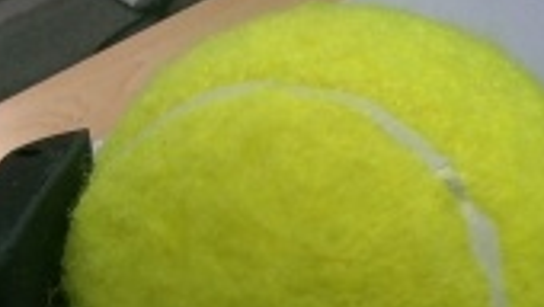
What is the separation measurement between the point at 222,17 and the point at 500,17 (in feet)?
0.709

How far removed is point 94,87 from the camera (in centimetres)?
50.2

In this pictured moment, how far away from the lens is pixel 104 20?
185.1cm

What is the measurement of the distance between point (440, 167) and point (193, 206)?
0.026 m

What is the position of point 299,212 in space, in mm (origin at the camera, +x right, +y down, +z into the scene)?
(3, 6, 71)

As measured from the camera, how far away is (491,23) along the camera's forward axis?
535 millimetres

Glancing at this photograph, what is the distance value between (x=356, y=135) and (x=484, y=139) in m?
0.014

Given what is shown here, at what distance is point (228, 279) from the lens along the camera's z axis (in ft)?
0.237

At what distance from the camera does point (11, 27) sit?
71.76 inches

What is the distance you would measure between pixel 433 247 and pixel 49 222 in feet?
0.163

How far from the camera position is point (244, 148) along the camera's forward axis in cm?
7.4

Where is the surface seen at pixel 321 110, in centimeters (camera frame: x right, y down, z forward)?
(0.5, -0.4, 7.4)

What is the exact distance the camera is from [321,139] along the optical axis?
0.072 m

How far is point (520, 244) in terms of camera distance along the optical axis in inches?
2.79

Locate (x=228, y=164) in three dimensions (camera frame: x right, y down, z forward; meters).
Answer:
(-0.005, 0.001, 0.074)

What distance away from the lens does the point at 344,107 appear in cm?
7.4

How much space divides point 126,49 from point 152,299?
1.578 ft
